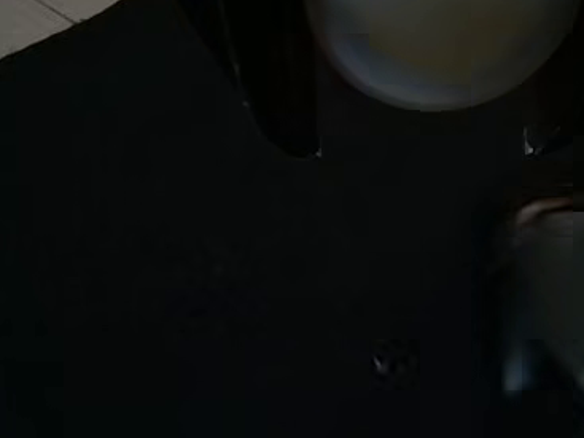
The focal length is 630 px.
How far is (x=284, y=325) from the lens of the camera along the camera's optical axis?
0.560 m

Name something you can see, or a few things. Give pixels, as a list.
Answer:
- black mat (101,355)

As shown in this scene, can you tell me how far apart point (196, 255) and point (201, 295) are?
1.46 inches

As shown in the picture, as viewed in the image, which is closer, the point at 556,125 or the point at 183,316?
the point at 556,125

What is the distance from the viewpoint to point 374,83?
0.089m

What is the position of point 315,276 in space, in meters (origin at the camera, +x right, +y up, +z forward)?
(0.022, -0.050, 0.558)

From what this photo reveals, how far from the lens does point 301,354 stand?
0.551 meters

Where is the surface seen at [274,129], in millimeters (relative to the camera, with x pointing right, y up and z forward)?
(-2, 13, 94)

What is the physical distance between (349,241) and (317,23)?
0.473m

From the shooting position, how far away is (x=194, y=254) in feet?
1.962

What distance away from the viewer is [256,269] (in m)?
0.576

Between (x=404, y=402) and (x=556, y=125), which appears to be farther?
(x=404, y=402)

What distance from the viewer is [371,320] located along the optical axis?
1.757 ft

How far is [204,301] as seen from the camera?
23.11 inches

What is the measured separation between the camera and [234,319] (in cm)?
57.5

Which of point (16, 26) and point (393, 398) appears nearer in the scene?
point (393, 398)

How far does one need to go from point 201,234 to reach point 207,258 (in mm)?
23

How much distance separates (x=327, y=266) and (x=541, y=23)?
1.576 feet
